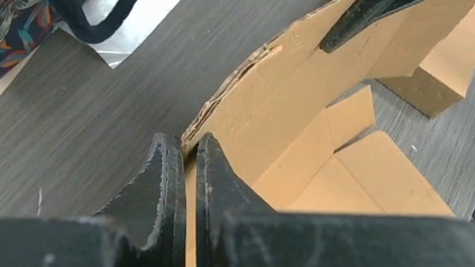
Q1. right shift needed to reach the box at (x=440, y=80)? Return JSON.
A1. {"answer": true}

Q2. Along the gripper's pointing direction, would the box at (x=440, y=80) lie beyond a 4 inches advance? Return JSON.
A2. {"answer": true}

